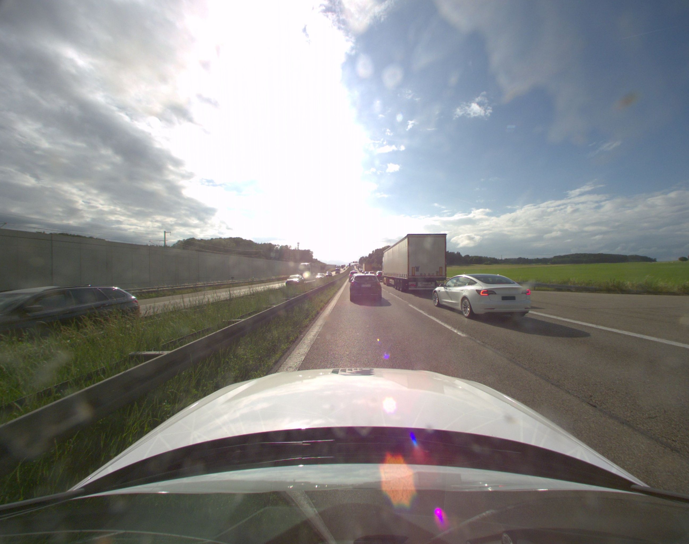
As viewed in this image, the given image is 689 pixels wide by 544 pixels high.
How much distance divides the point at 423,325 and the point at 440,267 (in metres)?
10.6

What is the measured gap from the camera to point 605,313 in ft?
29.0

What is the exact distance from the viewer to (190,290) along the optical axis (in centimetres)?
2959

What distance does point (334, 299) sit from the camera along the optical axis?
14694 millimetres

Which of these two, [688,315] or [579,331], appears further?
[688,315]

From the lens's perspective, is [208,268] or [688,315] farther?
[208,268]

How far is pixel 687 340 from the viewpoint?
532 cm

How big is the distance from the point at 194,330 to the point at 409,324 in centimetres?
546

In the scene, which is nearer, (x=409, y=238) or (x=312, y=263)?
(x=409, y=238)

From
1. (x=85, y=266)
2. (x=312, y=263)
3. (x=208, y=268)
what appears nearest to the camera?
(x=85, y=266)

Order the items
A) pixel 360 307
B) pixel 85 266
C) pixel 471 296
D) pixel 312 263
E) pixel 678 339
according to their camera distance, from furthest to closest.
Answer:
1. pixel 312 263
2. pixel 85 266
3. pixel 360 307
4. pixel 471 296
5. pixel 678 339

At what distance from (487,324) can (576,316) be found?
3484 millimetres

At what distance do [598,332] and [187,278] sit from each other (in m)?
44.3

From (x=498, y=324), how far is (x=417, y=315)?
2.51 meters

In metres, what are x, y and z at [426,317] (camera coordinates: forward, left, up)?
(8.61, -2.58, -1.54)

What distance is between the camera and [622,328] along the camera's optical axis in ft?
21.4

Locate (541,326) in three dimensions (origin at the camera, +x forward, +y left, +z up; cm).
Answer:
(694, -517, -148)

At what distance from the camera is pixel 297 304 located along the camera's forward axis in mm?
9084

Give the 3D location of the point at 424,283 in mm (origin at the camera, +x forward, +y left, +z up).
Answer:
(17374, -5062, -858)

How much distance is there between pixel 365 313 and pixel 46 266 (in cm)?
2763

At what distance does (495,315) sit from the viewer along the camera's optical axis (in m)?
8.18

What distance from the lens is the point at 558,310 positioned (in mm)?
9594

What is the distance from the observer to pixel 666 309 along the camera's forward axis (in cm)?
963
